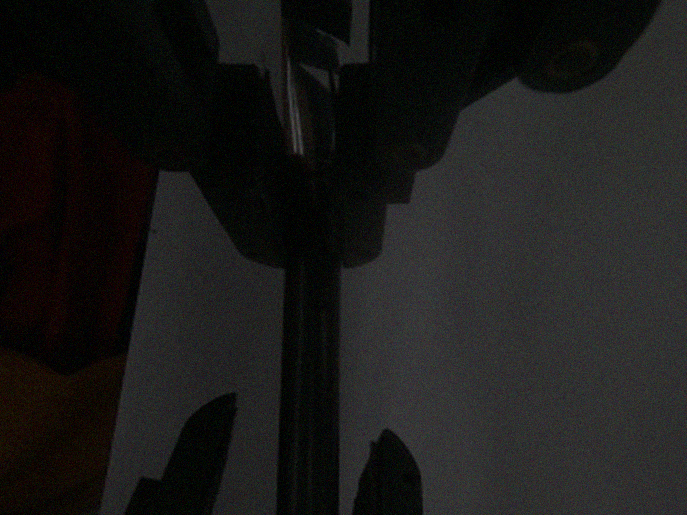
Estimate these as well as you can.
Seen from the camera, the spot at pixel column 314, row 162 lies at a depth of 0.092 m.
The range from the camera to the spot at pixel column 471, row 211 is 0.175 m.
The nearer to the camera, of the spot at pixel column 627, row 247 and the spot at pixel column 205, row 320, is the spot at pixel column 627, row 247.
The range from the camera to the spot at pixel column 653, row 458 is 0.170 m.
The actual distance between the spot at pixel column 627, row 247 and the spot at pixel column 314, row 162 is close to 0.134 m.
